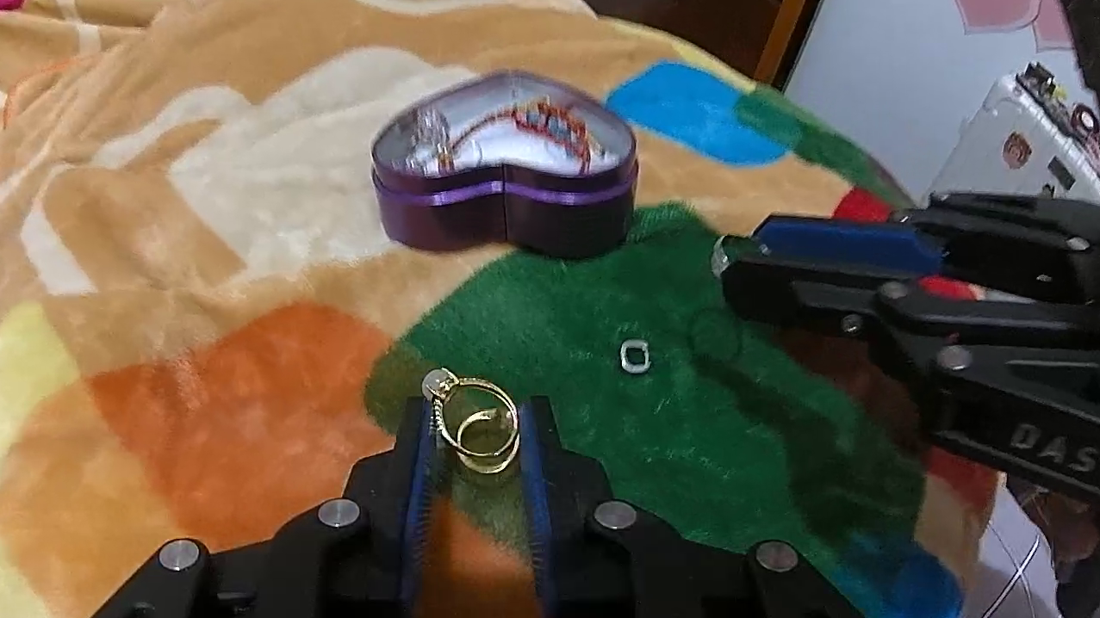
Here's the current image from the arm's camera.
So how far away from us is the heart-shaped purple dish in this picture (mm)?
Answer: 185 millimeters.
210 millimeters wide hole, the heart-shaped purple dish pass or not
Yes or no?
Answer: Yes.
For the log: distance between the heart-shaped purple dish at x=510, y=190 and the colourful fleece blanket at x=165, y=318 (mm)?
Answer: 127 millimeters.
